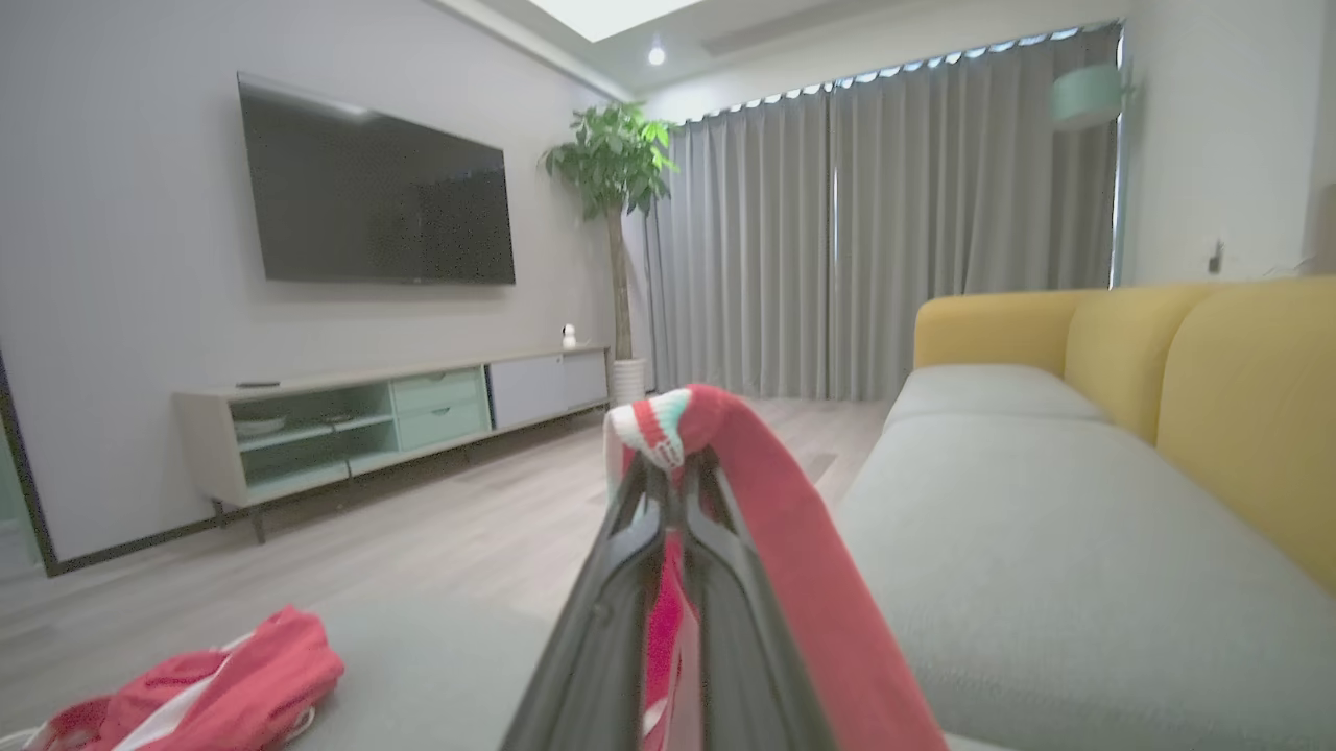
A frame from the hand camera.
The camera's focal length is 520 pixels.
Need to know how long the flat-screen television is before moving on. Use meters. 1.14
the flat-screen television how wide
Use meters. 0.70
How do the yellow backrest at (x=1249, y=366) and the low media console compare, which is closer to the camera? yellow backrest
The flat-screen television at (x=382, y=207) to the low media console at (x=368, y=420), how far in meters? 0.94
Quick one: the flat-screen television or the potted plant, which is farther out from the camera? potted plant
